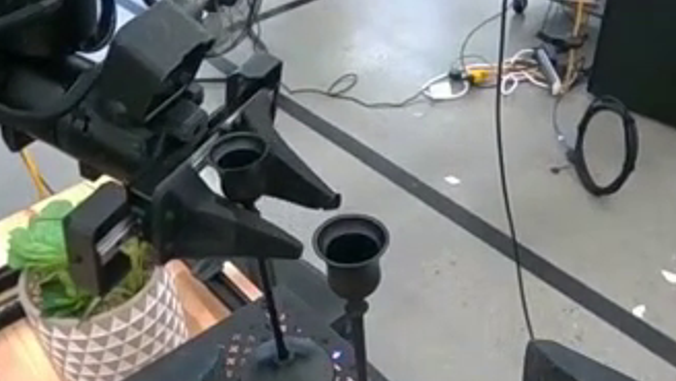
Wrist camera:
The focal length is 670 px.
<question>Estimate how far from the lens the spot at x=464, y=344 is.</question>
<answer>About 1.749 m</answer>
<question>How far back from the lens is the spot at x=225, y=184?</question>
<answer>About 0.378 m</answer>
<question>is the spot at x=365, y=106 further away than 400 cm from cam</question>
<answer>Nope</answer>
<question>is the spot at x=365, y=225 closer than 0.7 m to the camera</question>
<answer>Yep</answer>
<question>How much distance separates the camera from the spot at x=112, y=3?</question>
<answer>About 0.380 m</answer>
